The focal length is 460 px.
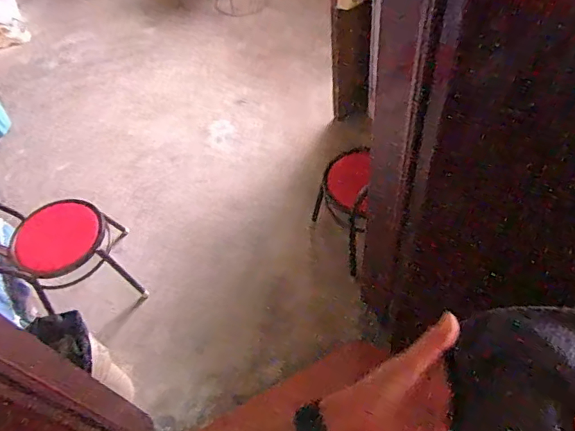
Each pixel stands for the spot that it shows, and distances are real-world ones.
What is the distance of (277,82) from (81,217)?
50.38 inches

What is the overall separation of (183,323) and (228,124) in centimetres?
105.8

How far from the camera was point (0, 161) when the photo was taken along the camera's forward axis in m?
2.333

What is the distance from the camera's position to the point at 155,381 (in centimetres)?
162.1

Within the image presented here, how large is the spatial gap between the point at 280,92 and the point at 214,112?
368 mm

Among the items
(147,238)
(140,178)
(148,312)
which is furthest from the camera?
(140,178)

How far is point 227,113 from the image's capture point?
2.445 meters

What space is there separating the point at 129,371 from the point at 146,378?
73 mm

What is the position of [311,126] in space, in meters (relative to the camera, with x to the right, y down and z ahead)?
(0.117, -0.429, 2.250)

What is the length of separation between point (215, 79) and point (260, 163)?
0.618 m

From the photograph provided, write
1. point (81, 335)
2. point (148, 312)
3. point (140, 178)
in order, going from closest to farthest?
1. point (81, 335)
2. point (148, 312)
3. point (140, 178)

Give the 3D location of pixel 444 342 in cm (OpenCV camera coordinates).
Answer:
(12.5, 10.1, 35.8)

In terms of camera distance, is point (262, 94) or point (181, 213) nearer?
point (181, 213)

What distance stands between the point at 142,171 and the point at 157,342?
97.8 centimetres

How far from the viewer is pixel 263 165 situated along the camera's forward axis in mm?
2285

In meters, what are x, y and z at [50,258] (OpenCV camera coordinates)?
(-0.787, 0.145, 1.566)

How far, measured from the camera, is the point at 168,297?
181.2 centimetres

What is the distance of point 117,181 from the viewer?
2294 millimetres

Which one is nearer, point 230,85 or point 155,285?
point 155,285

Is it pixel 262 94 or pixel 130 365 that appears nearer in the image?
pixel 130 365

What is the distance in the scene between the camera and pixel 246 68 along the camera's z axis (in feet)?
8.410

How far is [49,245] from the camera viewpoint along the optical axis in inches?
62.77

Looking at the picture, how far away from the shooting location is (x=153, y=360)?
1.669 m
